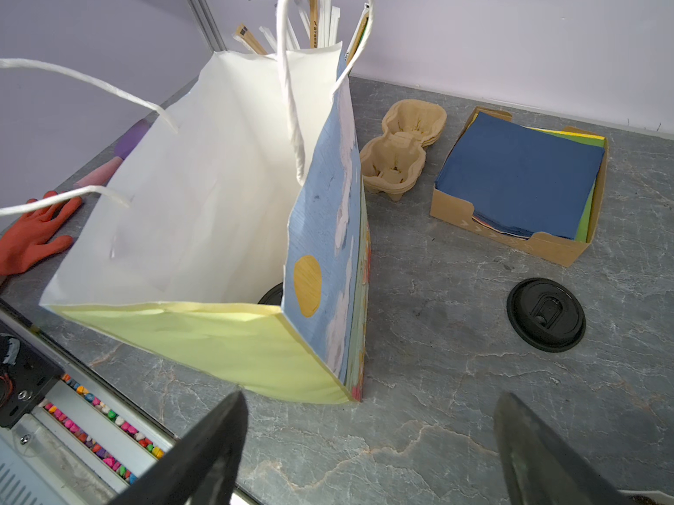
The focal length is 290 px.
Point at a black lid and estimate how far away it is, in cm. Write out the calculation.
Location: (545, 313)
Opposite edges: (522, 338), (569, 291)
Size in the image = √((569 − 522)² + (338 − 291)²) = 66 px
Real size ≈ 8.3 cm
Distance from the camera = focal length × real size / size in the image = 290 × 8.3 / 66 = 36.5 cm
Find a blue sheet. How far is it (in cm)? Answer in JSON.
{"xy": [525, 174], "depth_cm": 44.0}
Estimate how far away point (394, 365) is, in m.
0.358
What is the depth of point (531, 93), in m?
0.597
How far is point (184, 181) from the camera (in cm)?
21.4
